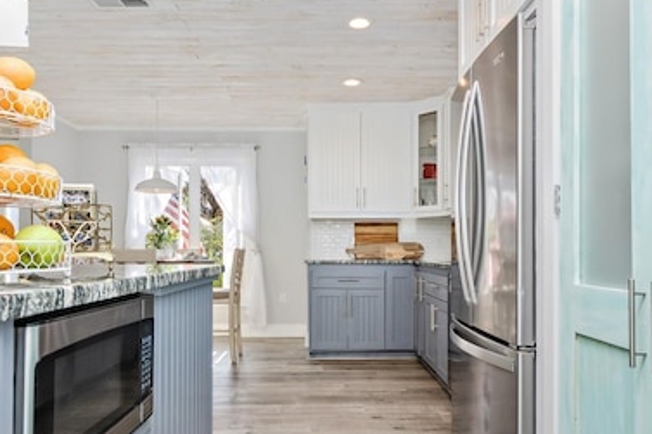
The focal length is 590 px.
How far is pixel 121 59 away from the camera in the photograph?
4.73 m

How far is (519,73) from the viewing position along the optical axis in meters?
1.93

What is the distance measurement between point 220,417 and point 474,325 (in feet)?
6.22

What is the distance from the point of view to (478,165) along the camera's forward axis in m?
2.29

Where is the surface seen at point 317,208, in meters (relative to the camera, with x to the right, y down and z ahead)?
(-0.09, -0.08, 6.05)

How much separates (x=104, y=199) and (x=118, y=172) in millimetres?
378

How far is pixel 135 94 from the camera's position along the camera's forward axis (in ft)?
18.9

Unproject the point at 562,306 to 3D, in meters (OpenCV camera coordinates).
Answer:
(0.69, 0.26, 1.67)

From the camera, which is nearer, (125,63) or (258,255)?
(125,63)

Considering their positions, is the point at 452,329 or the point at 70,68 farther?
the point at 70,68

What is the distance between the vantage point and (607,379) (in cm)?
141

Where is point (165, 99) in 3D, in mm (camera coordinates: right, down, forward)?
(-1592, -1152, 5958)

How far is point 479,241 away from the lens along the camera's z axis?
2230 millimetres

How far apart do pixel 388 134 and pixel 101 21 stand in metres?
2.99

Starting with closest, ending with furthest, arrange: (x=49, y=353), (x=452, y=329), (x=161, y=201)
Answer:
(x=49, y=353) < (x=452, y=329) < (x=161, y=201)

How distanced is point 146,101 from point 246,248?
6.64 ft

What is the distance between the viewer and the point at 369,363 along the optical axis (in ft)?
17.2

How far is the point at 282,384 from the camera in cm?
438

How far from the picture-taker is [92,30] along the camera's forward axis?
4.10 metres

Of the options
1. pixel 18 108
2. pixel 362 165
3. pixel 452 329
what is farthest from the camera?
pixel 362 165

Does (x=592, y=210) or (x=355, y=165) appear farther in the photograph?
(x=355, y=165)

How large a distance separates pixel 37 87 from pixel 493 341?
15.9ft

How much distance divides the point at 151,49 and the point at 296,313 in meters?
3.70
